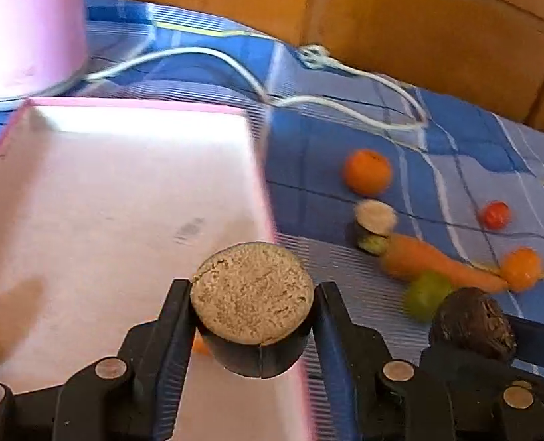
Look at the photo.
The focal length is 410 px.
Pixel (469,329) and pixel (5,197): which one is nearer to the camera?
pixel (469,329)
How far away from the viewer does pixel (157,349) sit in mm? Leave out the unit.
86
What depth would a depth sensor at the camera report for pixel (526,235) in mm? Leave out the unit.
340
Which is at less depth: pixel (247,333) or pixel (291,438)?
pixel (247,333)
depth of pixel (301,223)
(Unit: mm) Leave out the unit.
291
